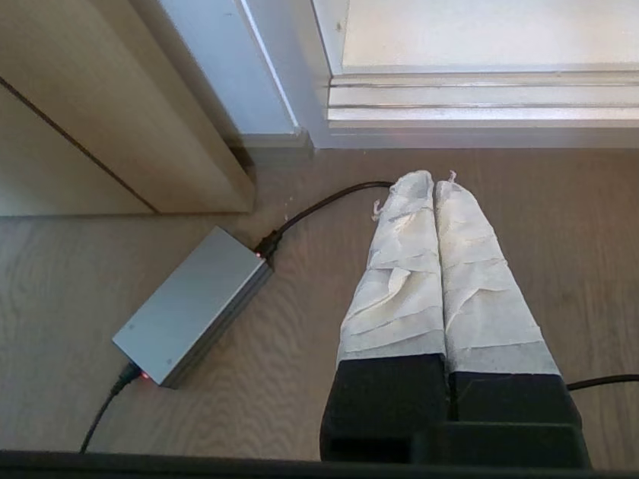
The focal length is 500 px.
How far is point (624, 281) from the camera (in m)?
0.709
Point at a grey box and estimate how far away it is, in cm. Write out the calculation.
Position in the image: (186, 314)
Edges: (139, 366), (247, 248)
Apparent size = sqrt((247 - 139)^2 + (366 - 248)^2) = 160 px
Actual size: about 20.6 cm
Distance = focal length * actual size / apparent size = 500 * 20.6 / 160 = 64.4 cm
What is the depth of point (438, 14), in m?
0.848
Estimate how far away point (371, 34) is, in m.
0.839
